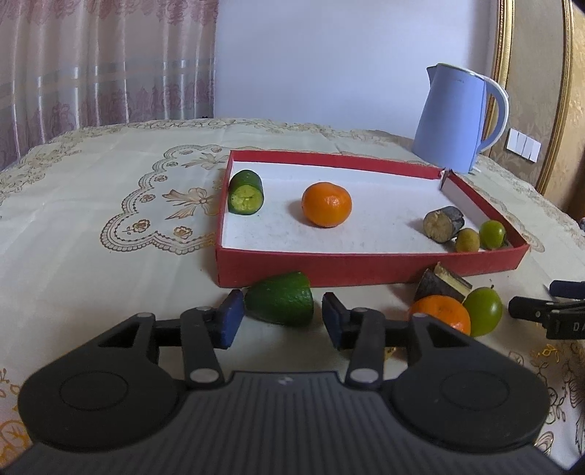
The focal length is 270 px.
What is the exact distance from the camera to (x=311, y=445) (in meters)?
0.039

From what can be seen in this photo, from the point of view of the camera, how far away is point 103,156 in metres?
0.366

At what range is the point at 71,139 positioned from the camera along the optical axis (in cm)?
44.5

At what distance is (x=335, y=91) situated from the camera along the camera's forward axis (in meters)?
1.050

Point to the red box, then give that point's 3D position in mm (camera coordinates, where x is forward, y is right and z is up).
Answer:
(365, 265), at (175, 53, -22)

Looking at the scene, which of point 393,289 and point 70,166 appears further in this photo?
point 70,166

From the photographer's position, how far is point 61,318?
127 millimetres

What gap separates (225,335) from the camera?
3.96 inches

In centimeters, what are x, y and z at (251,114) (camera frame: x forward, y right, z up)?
(121.1, -16.3, 55.7)

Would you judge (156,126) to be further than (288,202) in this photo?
Yes

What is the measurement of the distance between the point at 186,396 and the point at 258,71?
129.5 centimetres

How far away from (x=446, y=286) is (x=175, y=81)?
125.3cm

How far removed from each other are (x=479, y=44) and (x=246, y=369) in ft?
4.176

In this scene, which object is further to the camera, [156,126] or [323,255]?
[156,126]

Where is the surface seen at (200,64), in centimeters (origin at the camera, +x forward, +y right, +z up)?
(109.3, -41.2, 80.4)

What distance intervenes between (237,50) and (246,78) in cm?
15.1

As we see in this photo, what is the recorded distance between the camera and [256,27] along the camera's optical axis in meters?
0.970

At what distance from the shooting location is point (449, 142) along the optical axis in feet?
1.552
